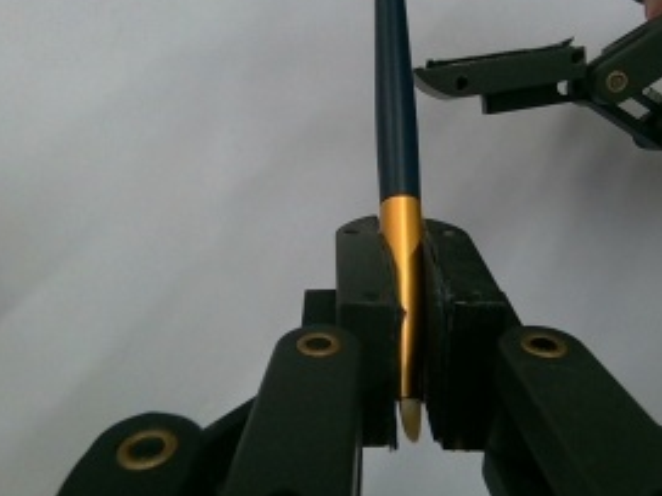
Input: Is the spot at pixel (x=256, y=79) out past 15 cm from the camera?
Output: yes
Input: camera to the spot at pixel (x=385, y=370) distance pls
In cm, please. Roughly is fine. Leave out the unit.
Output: 8
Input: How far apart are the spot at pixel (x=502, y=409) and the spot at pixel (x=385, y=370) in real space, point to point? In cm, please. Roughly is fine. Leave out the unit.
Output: 2
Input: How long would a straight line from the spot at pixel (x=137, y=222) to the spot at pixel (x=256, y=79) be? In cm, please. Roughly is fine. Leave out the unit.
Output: 8
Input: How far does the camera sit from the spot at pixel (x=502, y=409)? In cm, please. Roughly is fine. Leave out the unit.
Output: 8
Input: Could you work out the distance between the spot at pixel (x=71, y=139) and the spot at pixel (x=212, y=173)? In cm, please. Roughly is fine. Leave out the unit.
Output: 5
